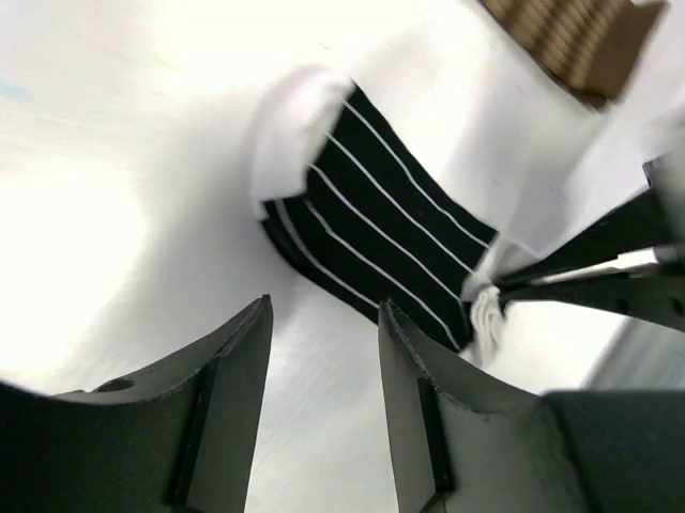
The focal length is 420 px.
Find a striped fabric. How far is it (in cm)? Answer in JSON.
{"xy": [375, 232], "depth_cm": 21.8}
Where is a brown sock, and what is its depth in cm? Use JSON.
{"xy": [585, 42], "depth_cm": 25.3}
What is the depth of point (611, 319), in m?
0.30
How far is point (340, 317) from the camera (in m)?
0.22
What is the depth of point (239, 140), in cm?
19.3
